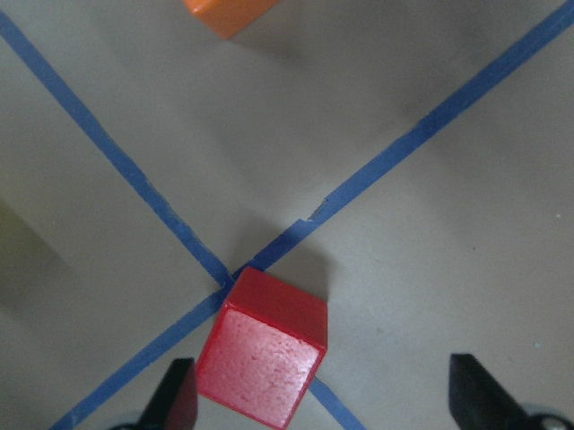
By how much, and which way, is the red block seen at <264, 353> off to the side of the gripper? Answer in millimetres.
left: 23 millimetres
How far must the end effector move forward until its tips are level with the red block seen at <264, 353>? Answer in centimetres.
2.1 centimetres
